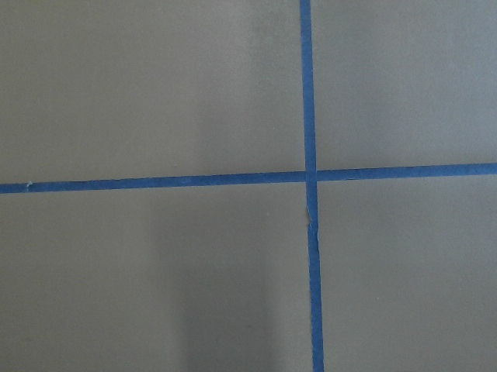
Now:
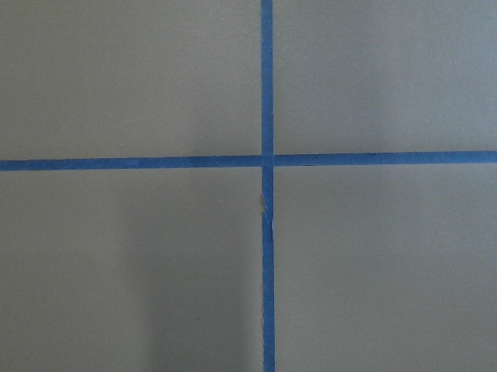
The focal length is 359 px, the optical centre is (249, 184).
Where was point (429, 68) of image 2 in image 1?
[461, 86]
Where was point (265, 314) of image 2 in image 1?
[313, 320]
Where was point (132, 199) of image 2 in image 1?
[185, 214]
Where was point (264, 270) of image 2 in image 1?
[311, 279]
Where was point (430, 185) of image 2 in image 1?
[467, 196]
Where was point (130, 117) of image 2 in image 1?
[183, 139]
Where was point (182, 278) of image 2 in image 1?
[233, 287]
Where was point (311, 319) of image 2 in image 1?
[357, 325]
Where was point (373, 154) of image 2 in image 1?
[412, 168]
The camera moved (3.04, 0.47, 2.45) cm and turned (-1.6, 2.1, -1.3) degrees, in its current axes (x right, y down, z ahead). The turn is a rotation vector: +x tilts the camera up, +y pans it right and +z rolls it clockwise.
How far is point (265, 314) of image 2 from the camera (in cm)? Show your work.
Match in image 1: (313, 320)
Lens distortion: small
Corrected for the turn = (313, 320) rotated by (1.6, -2.1, 1.3) degrees = (296, 309)
Shift in x = 296 - 265 = 31 px
Pixels from centre = 296 - 249 = 47 px
Depth = (focal length * move right - pixels from centre * move ahead) / shift = (359 * 3.04 - 47 * 2.45) / 31 = (1091.36 - 115.15) / 31 = 976.21 / 31 = 31.5 cm
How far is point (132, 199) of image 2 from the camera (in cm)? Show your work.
Match in image 1: (185, 214)
Lens distortion: small
Corrected for the turn = (185, 214) rotated by (1.6, -2.1, 1.3) degrees = (171, 202)
Shift in x = 171 - 132 = 39 px
Pixels from centre = 171 - 249 = -78 px
Depth = (focal length * move right - pixels from centre * move ahead) / shift = (359 * 3.04 - (-78) * 2.45) / 39 = (1091.36 - (-191.1)) / 39 = 1282.46 / 39 = 32.9 cm
